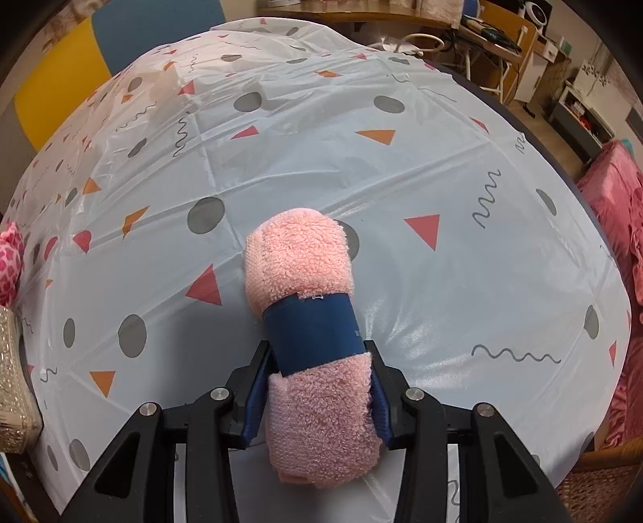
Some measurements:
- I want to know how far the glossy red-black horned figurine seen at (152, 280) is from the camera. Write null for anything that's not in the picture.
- null
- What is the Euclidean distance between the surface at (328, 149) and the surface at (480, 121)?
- 18.7 cm
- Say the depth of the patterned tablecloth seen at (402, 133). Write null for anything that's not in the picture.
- 17.6 cm
